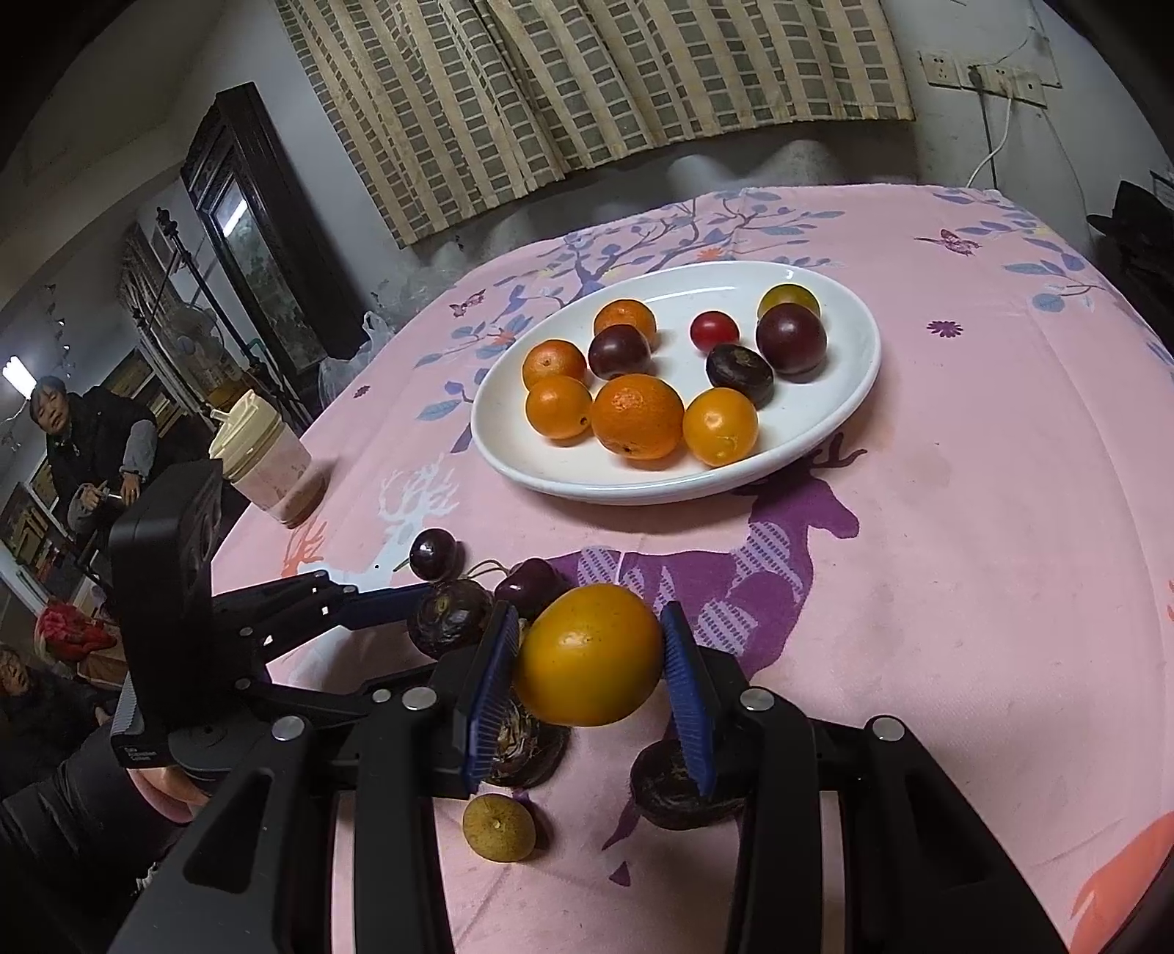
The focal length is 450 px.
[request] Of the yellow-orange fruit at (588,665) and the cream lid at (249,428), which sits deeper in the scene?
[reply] cream lid
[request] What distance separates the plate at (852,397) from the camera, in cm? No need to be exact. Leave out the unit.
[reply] 17
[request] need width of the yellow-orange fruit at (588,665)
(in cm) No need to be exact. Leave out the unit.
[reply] 4
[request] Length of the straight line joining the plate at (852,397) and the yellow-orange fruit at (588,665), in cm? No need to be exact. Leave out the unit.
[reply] 16
